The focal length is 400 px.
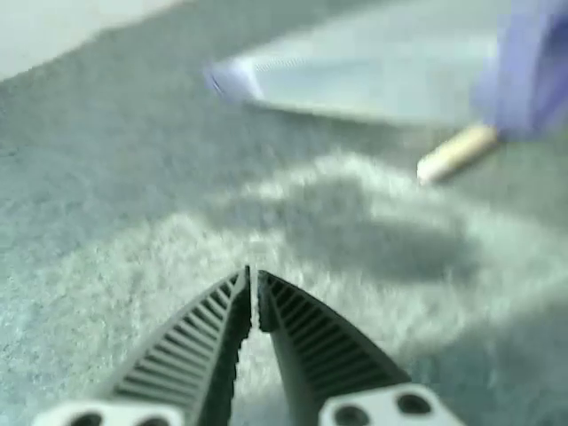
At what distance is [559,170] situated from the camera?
22.1cm

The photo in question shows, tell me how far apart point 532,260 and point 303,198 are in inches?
5.05

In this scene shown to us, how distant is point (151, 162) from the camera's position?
0.303 metres

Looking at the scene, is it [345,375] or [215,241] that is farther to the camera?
[215,241]

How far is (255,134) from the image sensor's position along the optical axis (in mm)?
291

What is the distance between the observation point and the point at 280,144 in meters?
0.281

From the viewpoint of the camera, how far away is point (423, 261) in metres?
0.215

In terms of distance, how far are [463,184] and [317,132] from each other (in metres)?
0.100

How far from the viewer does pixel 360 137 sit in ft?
0.874

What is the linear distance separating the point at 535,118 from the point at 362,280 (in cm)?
13.0

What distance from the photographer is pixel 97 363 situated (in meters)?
0.231

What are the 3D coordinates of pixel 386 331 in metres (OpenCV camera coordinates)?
(0.052, 0.060, 0.203)

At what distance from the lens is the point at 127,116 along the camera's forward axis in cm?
33.7

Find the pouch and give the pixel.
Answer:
[372,70]

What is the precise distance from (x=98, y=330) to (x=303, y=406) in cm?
19.9

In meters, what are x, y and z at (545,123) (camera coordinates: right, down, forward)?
(0.072, -0.024, 0.110)

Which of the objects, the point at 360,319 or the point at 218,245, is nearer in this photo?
the point at 360,319

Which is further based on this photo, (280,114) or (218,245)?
(280,114)
